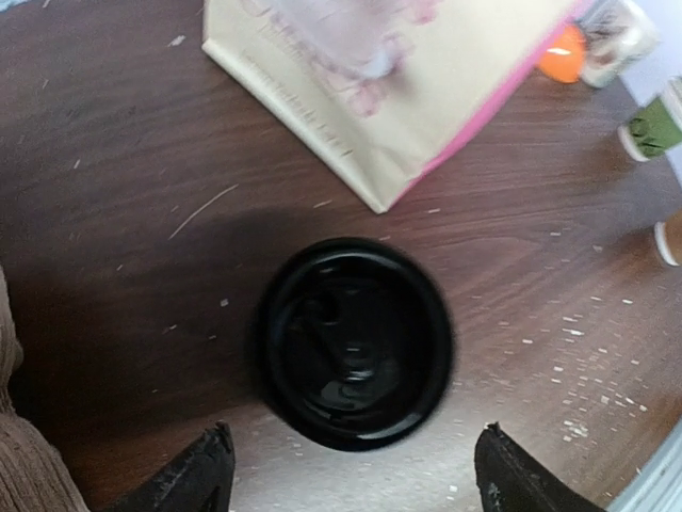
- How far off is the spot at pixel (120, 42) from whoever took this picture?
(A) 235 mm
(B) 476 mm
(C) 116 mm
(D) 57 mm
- A
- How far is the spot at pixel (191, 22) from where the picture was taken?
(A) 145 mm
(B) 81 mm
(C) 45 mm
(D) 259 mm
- D
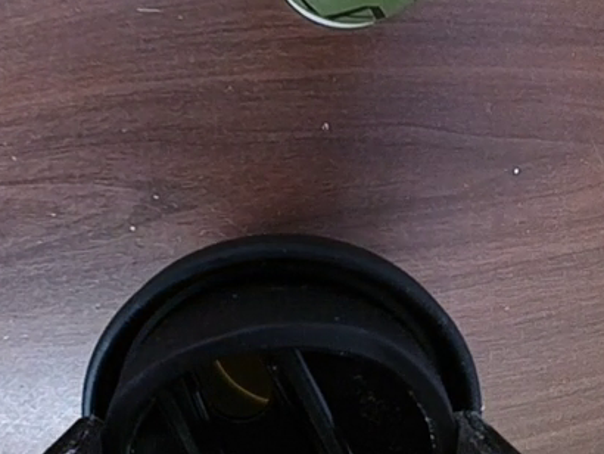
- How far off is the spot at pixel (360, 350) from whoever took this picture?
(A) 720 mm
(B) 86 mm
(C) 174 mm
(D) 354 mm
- B
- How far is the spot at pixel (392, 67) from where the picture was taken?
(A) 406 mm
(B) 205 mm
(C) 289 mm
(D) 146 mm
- B
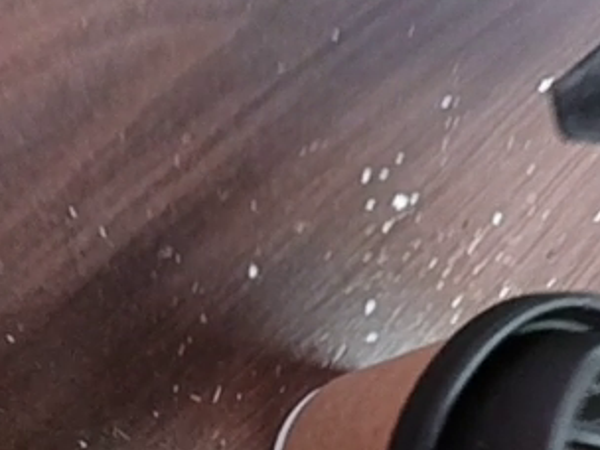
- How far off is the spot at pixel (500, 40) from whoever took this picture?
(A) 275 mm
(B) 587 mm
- A
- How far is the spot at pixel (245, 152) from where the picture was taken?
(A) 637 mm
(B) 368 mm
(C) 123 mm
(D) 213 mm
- D
